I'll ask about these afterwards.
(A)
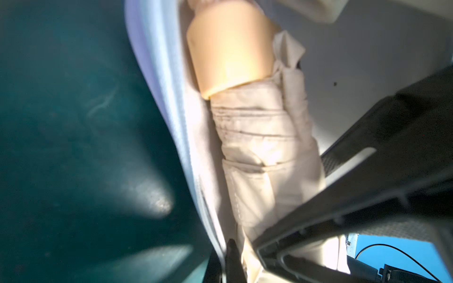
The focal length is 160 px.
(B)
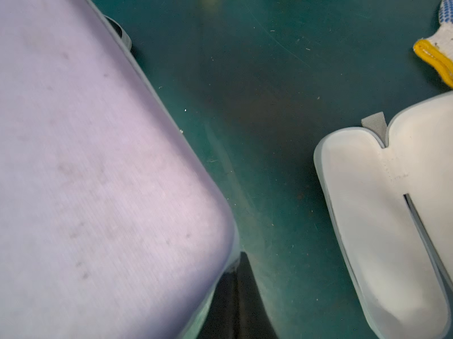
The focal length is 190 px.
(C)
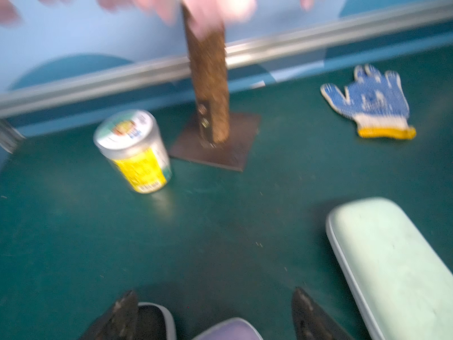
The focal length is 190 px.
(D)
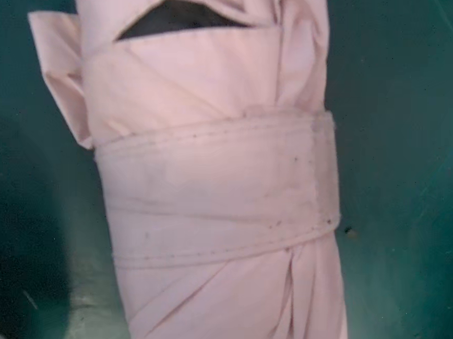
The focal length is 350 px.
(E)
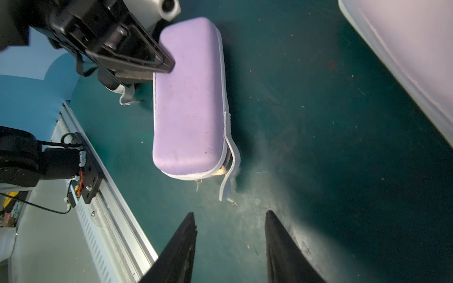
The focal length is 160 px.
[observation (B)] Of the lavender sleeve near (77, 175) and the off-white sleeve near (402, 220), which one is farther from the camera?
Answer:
the off-white sleeve
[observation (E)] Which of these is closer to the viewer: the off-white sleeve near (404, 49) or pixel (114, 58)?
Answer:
the off-white sleeve near (404, 49)
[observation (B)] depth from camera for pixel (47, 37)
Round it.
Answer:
8 cm
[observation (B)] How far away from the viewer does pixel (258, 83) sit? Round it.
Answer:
25 cm
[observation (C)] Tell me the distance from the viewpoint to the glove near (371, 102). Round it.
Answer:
35 cm
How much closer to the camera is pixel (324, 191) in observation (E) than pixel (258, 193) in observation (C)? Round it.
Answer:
13 cm
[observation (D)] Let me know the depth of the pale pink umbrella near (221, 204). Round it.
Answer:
9 cm
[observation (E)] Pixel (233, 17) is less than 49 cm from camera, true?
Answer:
yes
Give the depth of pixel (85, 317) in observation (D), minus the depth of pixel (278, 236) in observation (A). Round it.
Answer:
6 cm
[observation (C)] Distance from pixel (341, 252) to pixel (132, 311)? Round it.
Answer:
19 cm
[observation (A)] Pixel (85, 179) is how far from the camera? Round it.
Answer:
5 cm
